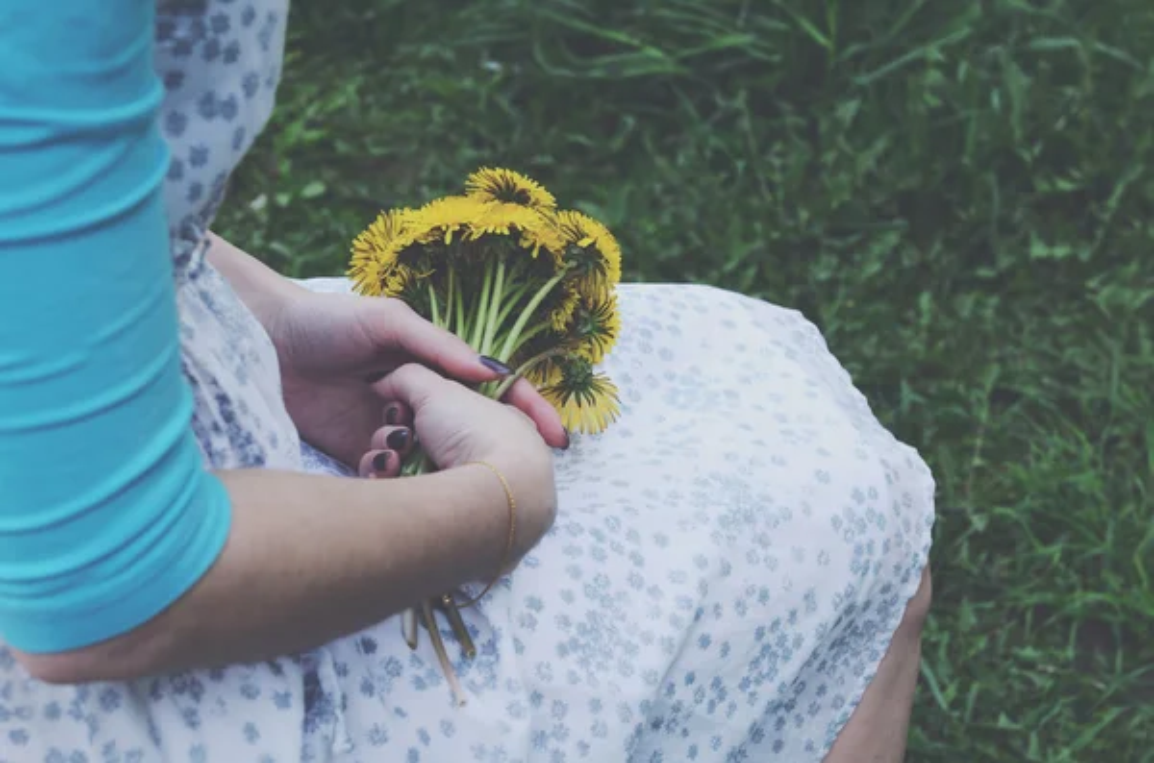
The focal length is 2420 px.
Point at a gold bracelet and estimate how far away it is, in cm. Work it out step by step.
Location: (508, 541)
Endpoints: (479, 600), (499, 469)
Span in the image = sqrt((499 - 479)^2 + (600 - 469)^2) = 133 px
Actual span: about 5.3 cm
Distance from the camera = focal length * actual span / span in the image = 2420 * 5.3 / 133 = 96.4 cm
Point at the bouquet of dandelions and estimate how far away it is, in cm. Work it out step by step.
Location: (502, 306)
Endpoints: (460, 698), (499, 172)
Span in the image = sqrt((499 - 460)^2 + (698 - 172)^2) = 527 px
Actual span: about 24.7 cm
Distance from the camera = focal length * actual span / span in the image = 2420 * 24.7 / 527 = 113.4 cm
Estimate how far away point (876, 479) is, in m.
1.128
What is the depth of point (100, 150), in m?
0.801
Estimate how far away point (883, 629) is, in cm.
116.2
